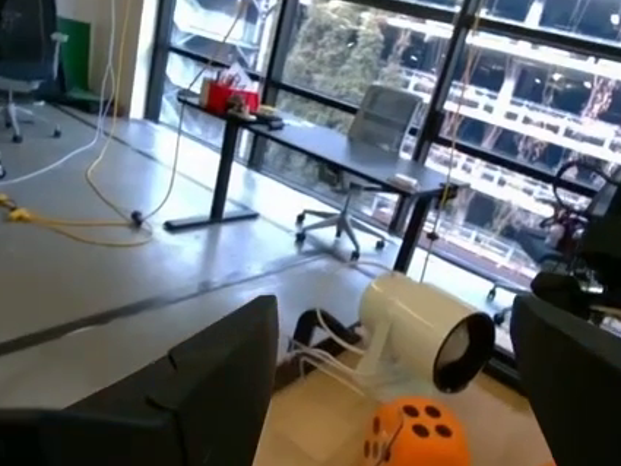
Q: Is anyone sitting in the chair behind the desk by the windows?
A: No, it's empty.
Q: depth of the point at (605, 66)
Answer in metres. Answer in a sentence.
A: Seen from the camera, the point at (605, 66) lies at a depth of 2.65 m.
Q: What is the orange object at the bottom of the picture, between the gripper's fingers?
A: It looks like an orange die with black dots.
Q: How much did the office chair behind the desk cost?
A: Can't tell from the photo.
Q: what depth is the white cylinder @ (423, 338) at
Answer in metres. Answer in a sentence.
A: Looking through the camera, the white cylinder @ (423, 338) is about 0.53 m away.
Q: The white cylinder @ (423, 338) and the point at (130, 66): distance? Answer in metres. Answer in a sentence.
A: The distance from the white cylinder @ (423, 338) to the point at (130, 66) is 4.72 m.
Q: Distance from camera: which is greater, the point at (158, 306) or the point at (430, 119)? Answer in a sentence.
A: From the camera's viewpoint, the farther of the point at (158, 306) and the point at (430, 119) is the point at (430, 119).
